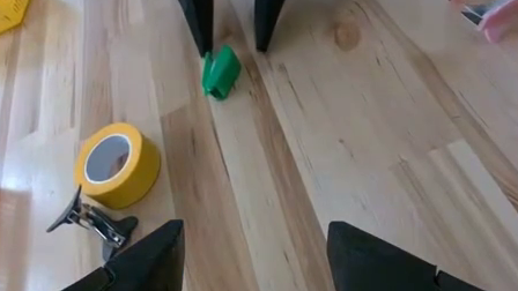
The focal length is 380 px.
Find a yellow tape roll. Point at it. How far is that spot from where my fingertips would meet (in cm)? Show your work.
Where the fingertips would meet: pixel (258, 246), depth ≈ 11.0 cm
Yellow tape roll: pixel (117, 166), depth ≈ 27.4 cm
Forward = object depth - fingertip depth = 27.4 - 11.0 = 16.4 cm
Right of the fingertips ≈ -8.8 cm
Down from the fingertips ≈ -2.9 cm
Total distance = sqrt(forward^2 + right^2 + down^2) = sqrt(16.4^2 + (-8.8)^2 + (-2.9)^2) = 18.8 cm
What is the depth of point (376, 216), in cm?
20.3
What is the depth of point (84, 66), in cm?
39.0
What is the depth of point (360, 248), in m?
0.086
